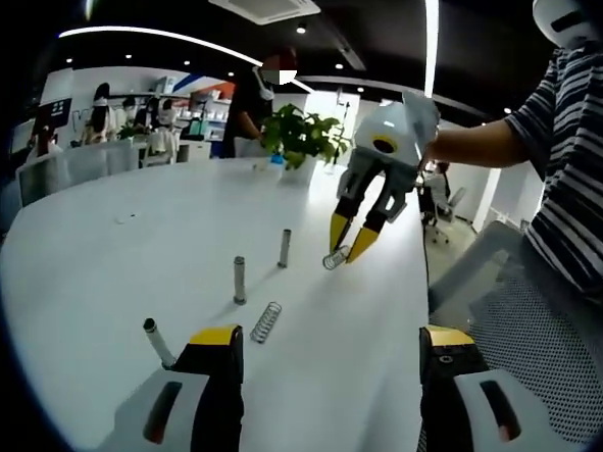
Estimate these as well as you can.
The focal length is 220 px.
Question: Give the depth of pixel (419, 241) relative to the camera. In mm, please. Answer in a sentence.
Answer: Pixel (419, 241) lies at roughly 520 millimetres from the camera.

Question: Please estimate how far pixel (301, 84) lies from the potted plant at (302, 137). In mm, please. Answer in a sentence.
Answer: The potted plant at (302, 137) lies at a distance from pixel (301, 84) of about 4819 millimetres.

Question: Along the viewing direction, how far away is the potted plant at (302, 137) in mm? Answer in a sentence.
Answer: The distance from the camera to the potted plant at (302, 137) comes out to 780 millimetres.

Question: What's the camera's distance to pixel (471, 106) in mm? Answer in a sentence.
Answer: The depth of pixel (471, 106) is 2573 millimetres.

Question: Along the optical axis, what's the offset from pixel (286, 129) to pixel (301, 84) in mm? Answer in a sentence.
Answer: The difference in camera distance, pixel (301, 84) minus pixel (286, 129), is 3658 millimetres.

